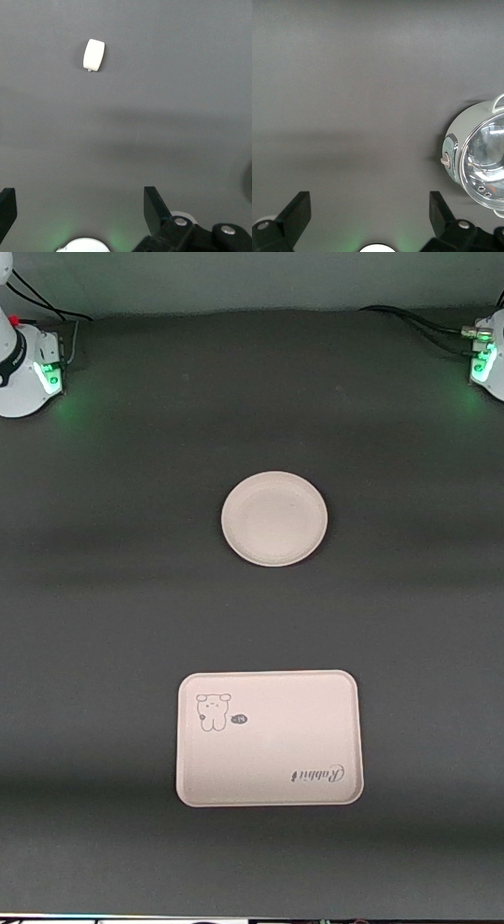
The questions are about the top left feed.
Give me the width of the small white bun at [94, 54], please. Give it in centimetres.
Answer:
4
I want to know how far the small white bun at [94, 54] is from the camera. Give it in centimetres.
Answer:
45
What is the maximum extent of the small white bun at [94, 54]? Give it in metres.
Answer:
0.07
